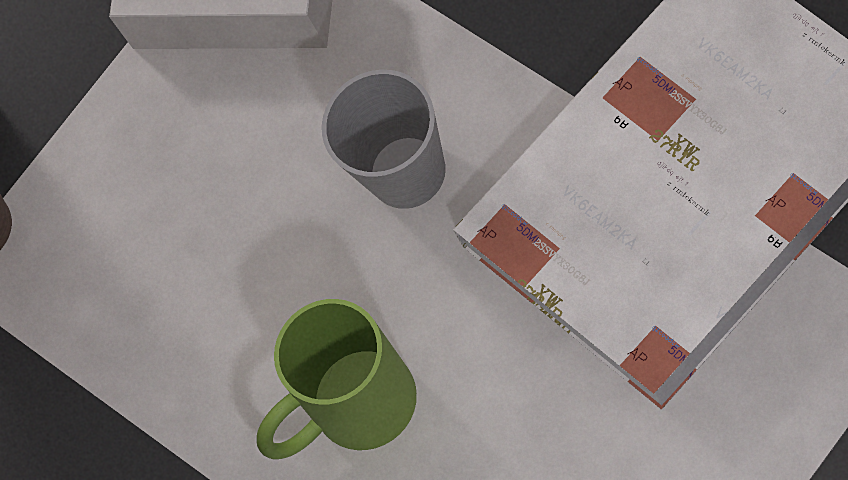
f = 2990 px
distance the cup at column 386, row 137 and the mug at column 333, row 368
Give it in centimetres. roughly 15 centimetres
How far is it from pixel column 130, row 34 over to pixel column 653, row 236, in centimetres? roughly 38 centimetres
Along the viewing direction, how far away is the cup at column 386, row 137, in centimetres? roughly 191 centimetres
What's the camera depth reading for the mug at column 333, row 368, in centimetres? roughly 187 centimetres
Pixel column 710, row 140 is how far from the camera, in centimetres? roughly 184 centimetres
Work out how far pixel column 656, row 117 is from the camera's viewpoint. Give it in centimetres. roughly 185 centimetres
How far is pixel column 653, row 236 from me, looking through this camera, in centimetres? roughly 182 centimetres
